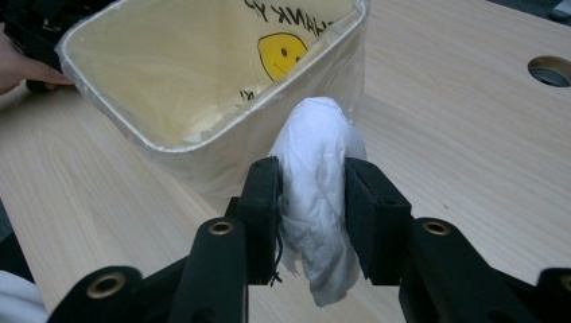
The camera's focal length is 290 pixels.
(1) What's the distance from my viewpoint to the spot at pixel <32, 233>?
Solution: The camera is 11.2 inches from the spot at pixel <32, 233>.
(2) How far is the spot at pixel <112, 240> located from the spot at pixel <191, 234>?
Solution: My estimate is 3.0 inches.
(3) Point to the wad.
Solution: <317, 195>
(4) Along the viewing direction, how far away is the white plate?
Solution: I don't see a white plate.
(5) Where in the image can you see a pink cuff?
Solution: I don't see any pink cuff in this image.
